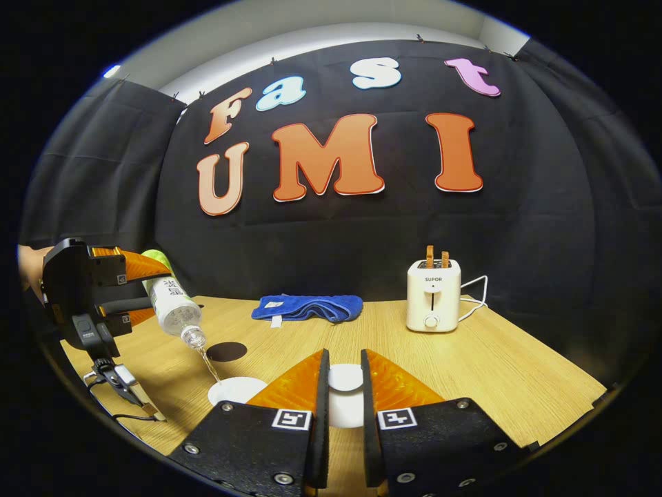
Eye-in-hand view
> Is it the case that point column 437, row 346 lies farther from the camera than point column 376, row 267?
No
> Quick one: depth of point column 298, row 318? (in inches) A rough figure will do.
Roughly 23 inches.
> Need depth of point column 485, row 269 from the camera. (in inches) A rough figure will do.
Close to 20 inches.
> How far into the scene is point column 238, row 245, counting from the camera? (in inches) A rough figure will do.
30 inches.
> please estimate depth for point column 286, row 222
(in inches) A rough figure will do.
About 27 inches from the camera.
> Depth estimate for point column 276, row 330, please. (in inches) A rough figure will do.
The camera is 20 inches from point column 276, row 330.
